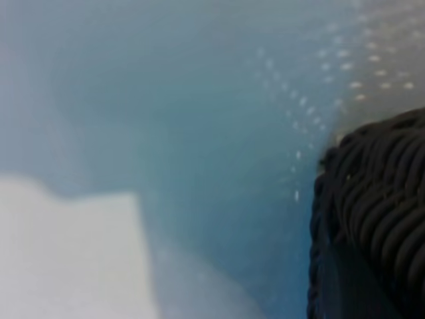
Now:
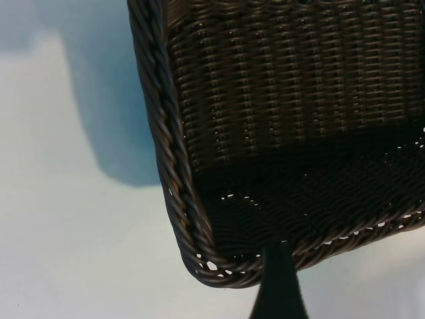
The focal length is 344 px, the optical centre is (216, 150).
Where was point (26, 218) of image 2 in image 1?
out of view
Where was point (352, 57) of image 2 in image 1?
out of view
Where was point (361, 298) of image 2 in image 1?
out of view
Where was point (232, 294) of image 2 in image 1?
out of view
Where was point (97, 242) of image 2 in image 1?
out of view
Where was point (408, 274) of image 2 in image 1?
out of view
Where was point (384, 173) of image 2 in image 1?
out of view
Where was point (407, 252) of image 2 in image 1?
out of view
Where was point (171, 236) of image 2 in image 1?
out of view
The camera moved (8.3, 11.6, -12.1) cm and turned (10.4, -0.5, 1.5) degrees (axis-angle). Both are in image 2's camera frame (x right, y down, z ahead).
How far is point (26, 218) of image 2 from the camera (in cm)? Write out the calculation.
Same point in image 1: out of view, so can't triangulate
Depth by eye ≈ 25.2 cm
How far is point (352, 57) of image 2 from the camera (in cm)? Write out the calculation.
Same point in image 1: out of view, so can't triangulate
Depth by eye ≈ 29.9 cm
